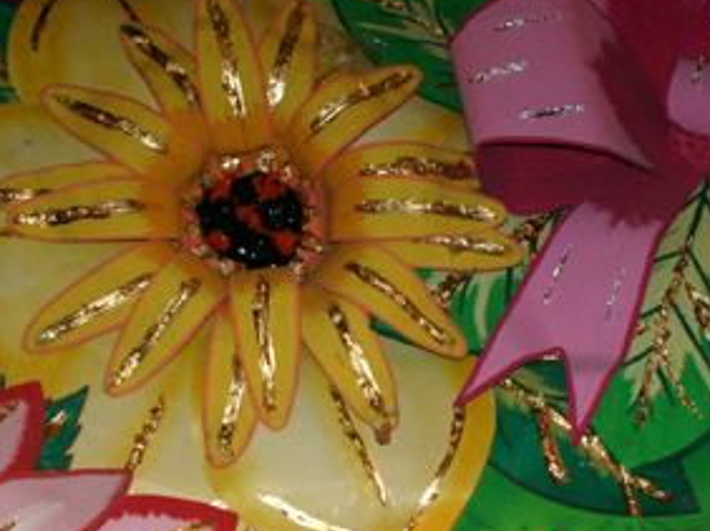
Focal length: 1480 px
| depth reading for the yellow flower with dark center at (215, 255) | 2.72 metres. |
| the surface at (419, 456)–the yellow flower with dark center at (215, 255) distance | 0.53 metres. |
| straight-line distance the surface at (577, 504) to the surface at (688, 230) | 0.56 metres. |
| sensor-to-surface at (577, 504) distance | 2.78 metres. |
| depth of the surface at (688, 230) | 2.82 metres. |
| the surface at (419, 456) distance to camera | 2.67 metres. |
